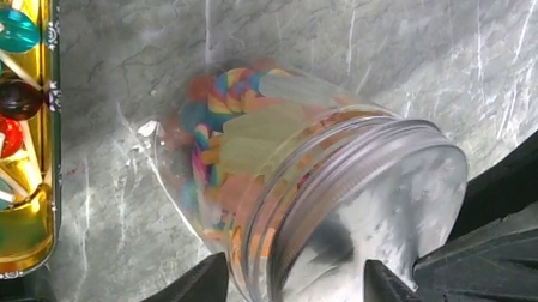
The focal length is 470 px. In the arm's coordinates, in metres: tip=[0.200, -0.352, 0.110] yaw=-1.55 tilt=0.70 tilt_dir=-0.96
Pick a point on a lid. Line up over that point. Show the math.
Lid: pixel (385, 199)
Where the gripper would land: (294, 267)
Error right in the image ~ 0.024 m
Error up in the image ~ 0.022 m
Image right, in the arm's axes = (cos(yaw), sin(yaw)) = (cos(-1.55), sin(-1.55)) = (0.021, -1.000)
Image up, in the arm's axes = (-sin(yaw), cos(yaw)) = (1.000, 0.021)
Move = error right * image right + error up * image up = 0.024 * (0.021, -1.000) + 0.022 * (1.000, 0.021) = (0.023, -0.024) m
Target = tip + move = (0.200, -0.352) + (0.023, -0.024) = (0.223, -0.376) m
Length of the move = sqrt(0.023**2 + (-0.024)**2) = 0.033 m
Lined up before the move (within 0.02 m)? 0.033 >= 0.02, so no
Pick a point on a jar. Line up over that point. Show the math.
Jar: pixel (300, 179)
Where the gripper would land: (294, 267)
Error right in the image ~ 0.002 m
Error up in the image ~ 0.030 m
Image right, in the arm's axes = (cos(yaw), sin(yaw)) = (cos(-1.55), sin(-1.55)) = (0.021, -1.000)
Image up, in the arm's axes = (-sin(yaw), cos(yaw)) = (1.000, 0.021)
Move = error right * image right + error up * image up = 0.002 * (0.021, -1.000) + 0.030 * (1.000, 0.021) = (0.030, -0.001) m
Target = tip + move = (0.200, -0.352) + (0.030, -0.001) = (0.230, -0.353) m
Length of the move = sqrt(0.030**2 + (-0.001)**2) = 0.030 m
Lined up before the move (within 0.02 m)? 0.030 >= 0.02, so no
